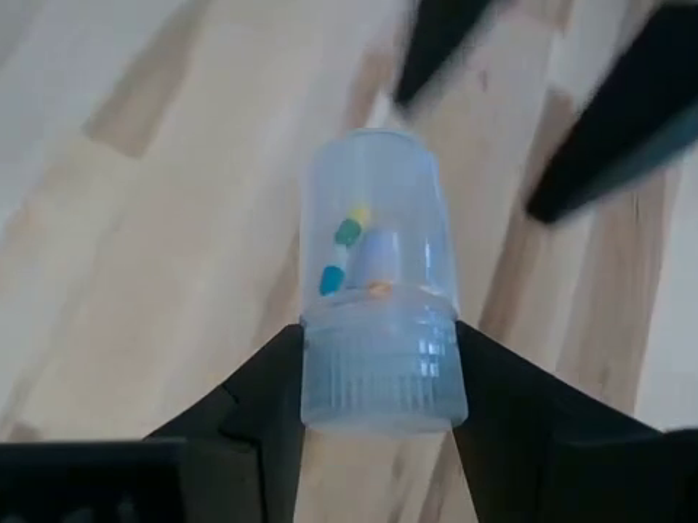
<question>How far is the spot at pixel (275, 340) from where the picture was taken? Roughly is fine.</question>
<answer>roughly 9 centimeters</answer>
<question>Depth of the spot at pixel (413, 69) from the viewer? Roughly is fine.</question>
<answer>roughly 11 centimeters</answer>
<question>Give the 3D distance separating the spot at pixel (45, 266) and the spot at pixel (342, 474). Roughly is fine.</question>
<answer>roughly 16 centimeters</answer>
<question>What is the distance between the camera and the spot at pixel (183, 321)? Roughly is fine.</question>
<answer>roughly 21 centimeters</answer>
